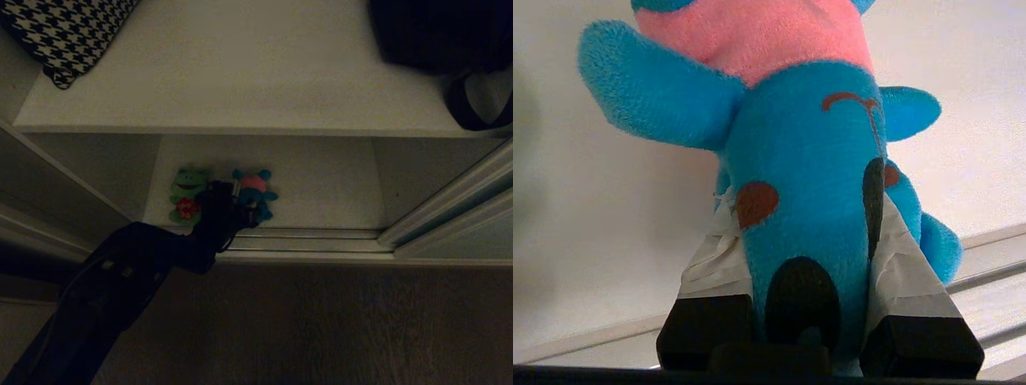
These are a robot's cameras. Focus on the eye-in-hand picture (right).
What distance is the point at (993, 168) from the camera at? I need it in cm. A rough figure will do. 30 centimetres from the camera.
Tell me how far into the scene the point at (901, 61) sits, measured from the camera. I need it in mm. 289 millimetres, roughly.
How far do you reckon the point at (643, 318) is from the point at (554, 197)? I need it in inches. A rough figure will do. Looks like 4 inches.
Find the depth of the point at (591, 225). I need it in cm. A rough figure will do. Around 21 centimetres.
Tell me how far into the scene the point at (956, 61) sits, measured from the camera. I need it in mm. Depth: 304 millimetres.
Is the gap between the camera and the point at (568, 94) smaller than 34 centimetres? yes
